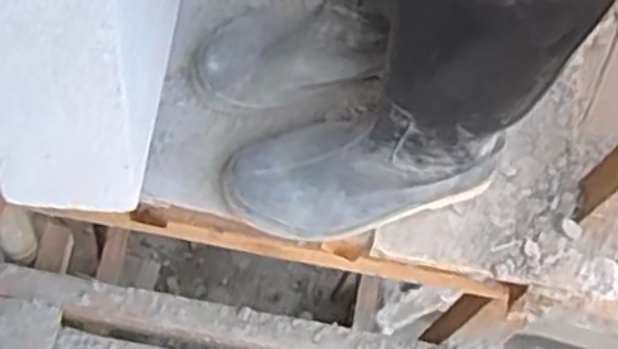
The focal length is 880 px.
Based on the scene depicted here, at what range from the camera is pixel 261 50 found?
2.874 ft

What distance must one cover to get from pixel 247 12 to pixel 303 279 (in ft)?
5.902

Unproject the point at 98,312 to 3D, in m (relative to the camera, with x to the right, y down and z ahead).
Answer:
(-0.292, 0.192, 1.192)

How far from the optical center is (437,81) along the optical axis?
654mm

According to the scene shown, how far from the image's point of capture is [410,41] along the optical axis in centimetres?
63.8

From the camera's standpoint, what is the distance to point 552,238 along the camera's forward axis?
0.872 m

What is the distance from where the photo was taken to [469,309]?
1180 millimetres

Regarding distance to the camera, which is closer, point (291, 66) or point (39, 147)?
point (39, 147)

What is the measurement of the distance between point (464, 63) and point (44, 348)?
773mm

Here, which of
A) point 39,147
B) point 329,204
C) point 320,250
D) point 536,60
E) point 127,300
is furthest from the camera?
point 127,300

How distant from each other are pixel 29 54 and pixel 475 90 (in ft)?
1.037

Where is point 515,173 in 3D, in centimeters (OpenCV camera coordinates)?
(19.7, -0.1, 90.1)

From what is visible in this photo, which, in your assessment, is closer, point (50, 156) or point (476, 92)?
point (50, 156)

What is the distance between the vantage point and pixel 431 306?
231.5 centimetres

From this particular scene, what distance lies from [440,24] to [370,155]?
196 millimetres

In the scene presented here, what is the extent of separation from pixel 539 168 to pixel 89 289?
625 millimetres

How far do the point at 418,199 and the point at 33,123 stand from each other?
400mm

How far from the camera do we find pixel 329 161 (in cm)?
81.2

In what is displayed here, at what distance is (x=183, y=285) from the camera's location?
8.426ft

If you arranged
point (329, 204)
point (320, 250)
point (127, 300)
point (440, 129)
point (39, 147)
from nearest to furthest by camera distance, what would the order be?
point (39, 147) < point (440, 129) < point (329, 204) < point (320, 250) < point (127, 300)

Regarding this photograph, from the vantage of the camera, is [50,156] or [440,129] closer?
[50,156]

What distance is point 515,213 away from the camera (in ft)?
2.885

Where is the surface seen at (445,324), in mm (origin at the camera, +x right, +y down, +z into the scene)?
(181, 203, 1229)
